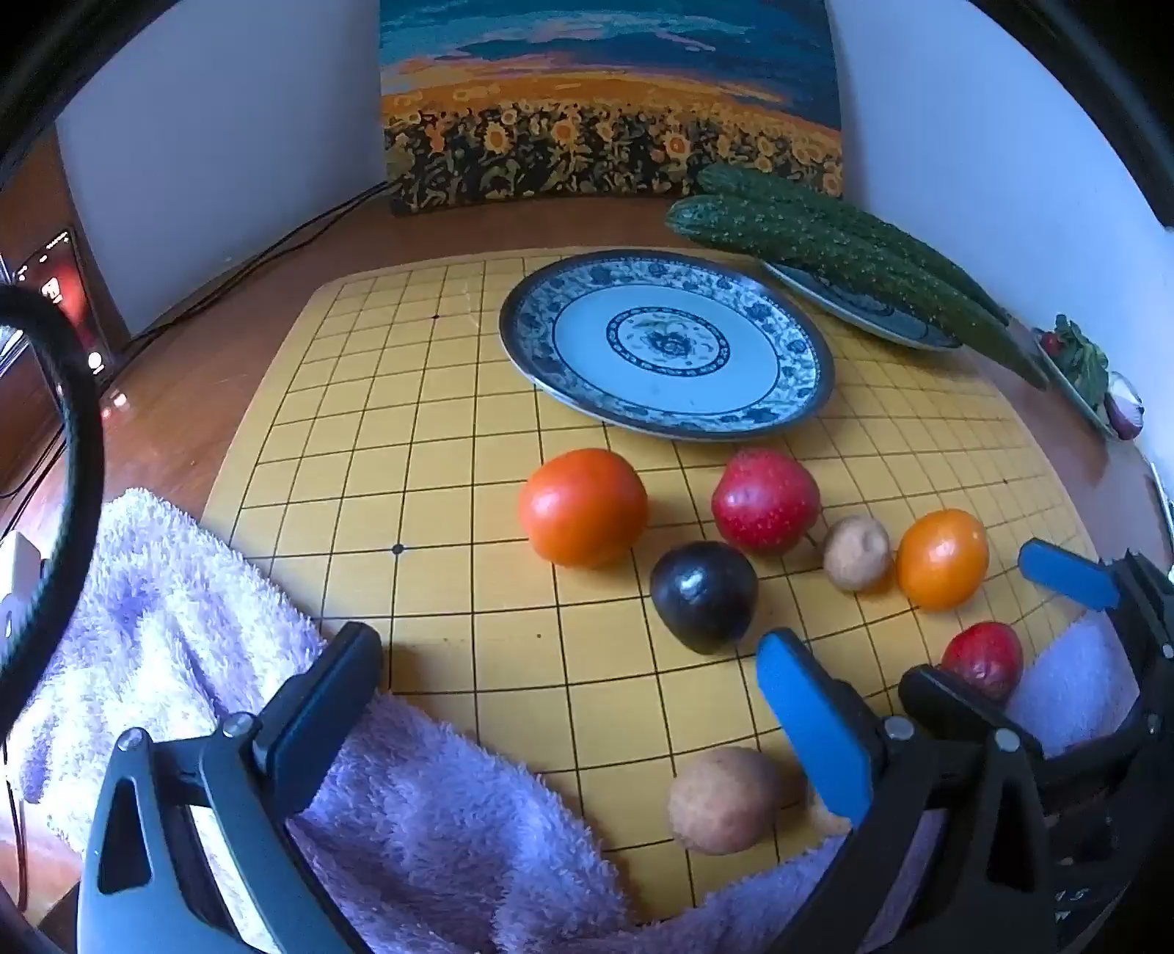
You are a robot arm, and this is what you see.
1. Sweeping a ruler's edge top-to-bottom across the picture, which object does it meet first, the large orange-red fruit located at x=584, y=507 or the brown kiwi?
The large orange-red fruit
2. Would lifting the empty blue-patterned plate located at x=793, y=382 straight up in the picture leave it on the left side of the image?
No
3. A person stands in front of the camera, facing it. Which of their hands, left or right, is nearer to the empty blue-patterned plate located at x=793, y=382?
Left
